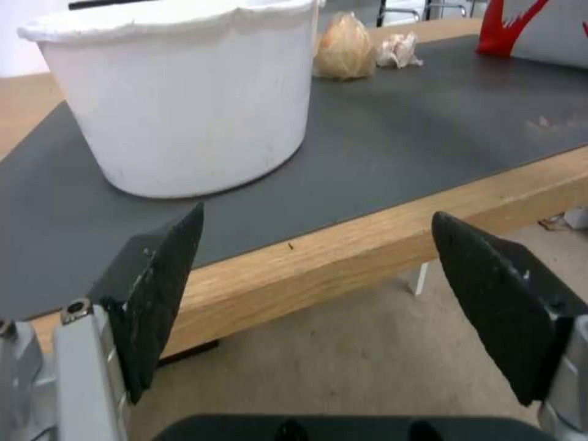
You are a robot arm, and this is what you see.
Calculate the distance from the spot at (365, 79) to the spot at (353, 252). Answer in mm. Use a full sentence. A string stretched from the spot at (365, 79) to the spot at (353, 252) would measure 296 mm.
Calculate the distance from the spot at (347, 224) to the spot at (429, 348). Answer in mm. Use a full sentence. A string stretched from the spot at (347, 224) to the spot at (429, 348) would measure 989 mm.
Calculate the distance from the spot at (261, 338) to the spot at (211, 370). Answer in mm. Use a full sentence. A string stretched from the spot at (261, 338) to the spot at (211, 370) would measure 189 mm.
